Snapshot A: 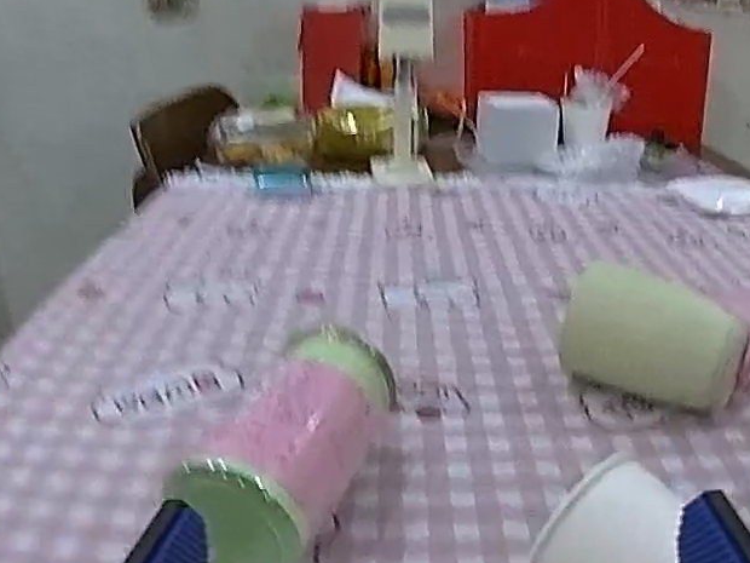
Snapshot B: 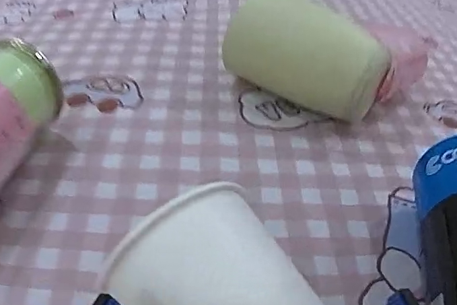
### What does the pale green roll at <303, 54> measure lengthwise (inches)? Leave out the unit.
4.3

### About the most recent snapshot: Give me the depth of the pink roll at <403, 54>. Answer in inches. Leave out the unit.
11.2

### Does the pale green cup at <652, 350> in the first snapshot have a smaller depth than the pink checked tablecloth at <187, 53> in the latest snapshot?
no

